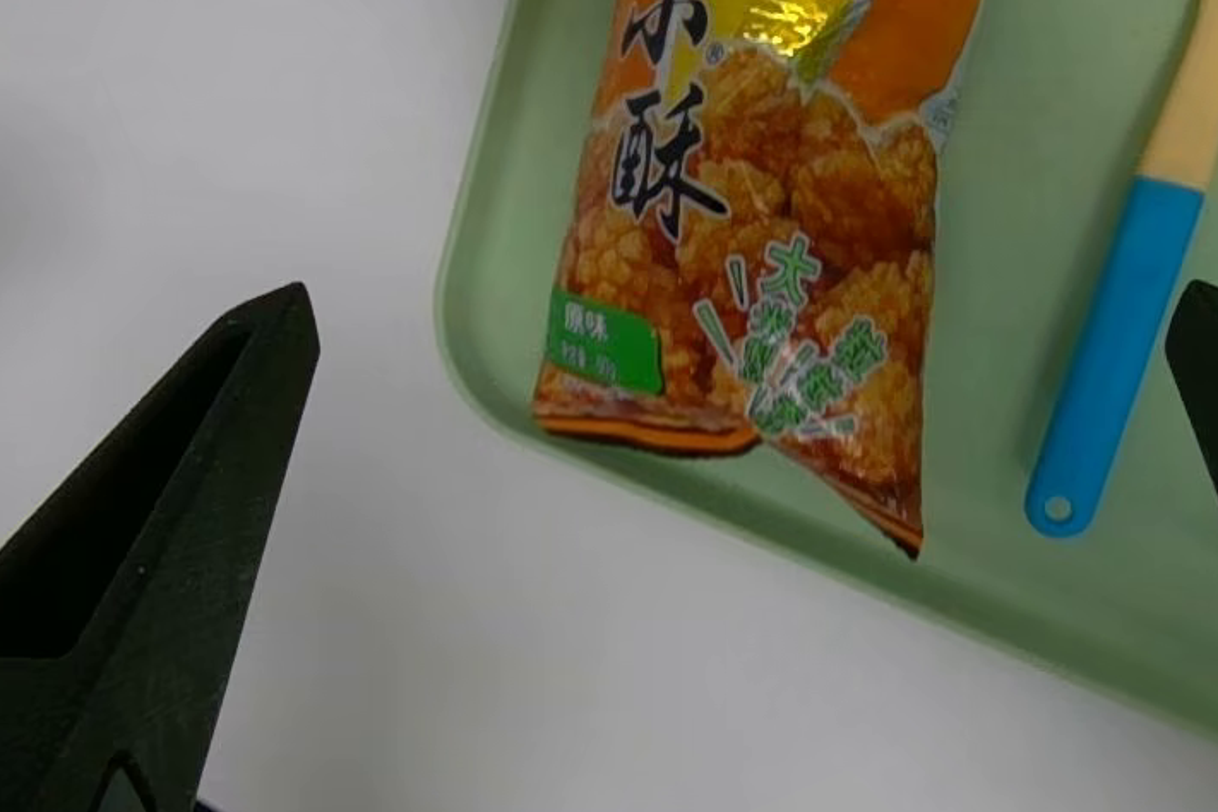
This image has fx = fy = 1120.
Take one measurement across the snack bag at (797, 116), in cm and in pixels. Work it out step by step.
Actual size ≈ 7.2 cm
Opposite edges: (600, 81), (941, 142)
Apparent size = √((941 - 600)² + (142 - 81)²) = 346 px
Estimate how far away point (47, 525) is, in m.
0.08
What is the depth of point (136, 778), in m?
0.08
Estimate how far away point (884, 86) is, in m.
0.22
